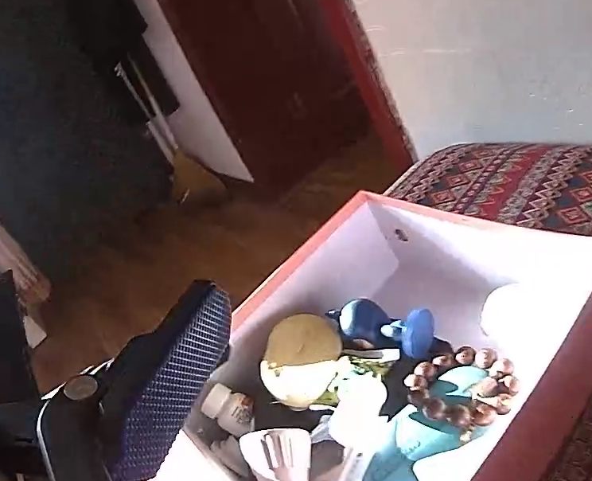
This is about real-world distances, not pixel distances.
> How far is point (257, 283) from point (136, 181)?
The straight-line distance between point (257, 283) and point (136, 181) is 3.7 ft.
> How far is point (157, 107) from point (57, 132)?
The straight-line distance between point (157, 107) and point (57, 132) is 1.7 ft.
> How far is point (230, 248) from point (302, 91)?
The straight-line distance between point (230, 248) and point (302, 91) is 2.2 ft.
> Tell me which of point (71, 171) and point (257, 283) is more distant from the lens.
Comparing point (257, 283) and point (71, 171), the more distant object is point (71, 171).
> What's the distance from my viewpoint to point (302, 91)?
Measured from the camera, point (302, 91) is 6.0 ft away.
